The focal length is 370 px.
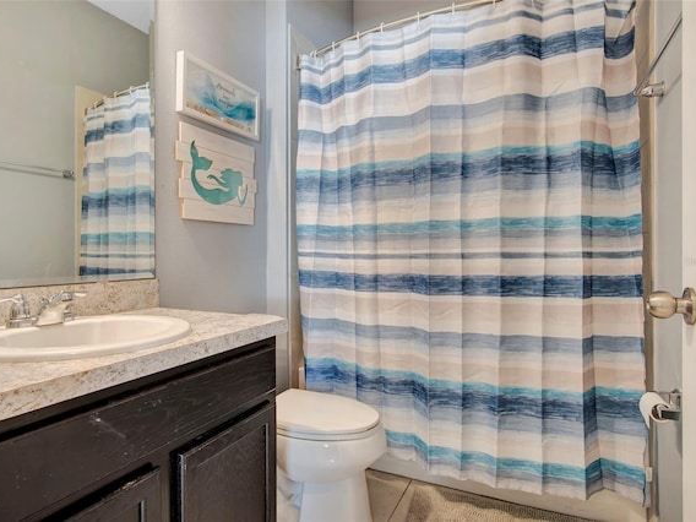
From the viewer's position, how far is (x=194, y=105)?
1352 millimetres

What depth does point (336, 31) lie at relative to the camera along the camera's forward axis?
220 cm

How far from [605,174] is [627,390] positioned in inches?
29.9

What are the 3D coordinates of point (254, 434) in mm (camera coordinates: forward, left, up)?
(894, 229, -422)

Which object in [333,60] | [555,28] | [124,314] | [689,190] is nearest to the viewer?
[689,190]

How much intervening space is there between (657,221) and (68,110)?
6.29 ft

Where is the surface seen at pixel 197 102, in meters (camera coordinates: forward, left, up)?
(1.36, 0.56, 0.59)

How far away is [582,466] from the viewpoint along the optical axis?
4.44ft

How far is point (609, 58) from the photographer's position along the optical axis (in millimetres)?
1336

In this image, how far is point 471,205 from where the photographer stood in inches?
57.9

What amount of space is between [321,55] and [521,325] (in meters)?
1.55

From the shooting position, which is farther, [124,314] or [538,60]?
[538,60]

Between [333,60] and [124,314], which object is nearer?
[124,314]

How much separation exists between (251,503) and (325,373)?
87 centimetres

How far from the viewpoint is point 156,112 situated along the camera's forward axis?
1266 mm

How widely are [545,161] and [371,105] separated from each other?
0.73 metres

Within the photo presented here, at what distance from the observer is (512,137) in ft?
4.60

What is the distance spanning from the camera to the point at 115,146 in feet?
3.74

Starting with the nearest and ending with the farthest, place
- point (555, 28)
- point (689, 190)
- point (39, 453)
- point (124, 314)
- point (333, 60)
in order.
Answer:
point (39, 453), point (689, 190), point (124, 314), point (555, 28), point (333, 60)

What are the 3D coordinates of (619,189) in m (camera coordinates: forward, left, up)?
(1.33, -0.95, 0.25)

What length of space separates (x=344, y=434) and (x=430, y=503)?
0.73 metres

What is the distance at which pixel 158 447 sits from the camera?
0.67 metres

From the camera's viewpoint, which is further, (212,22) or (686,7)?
(212,22)
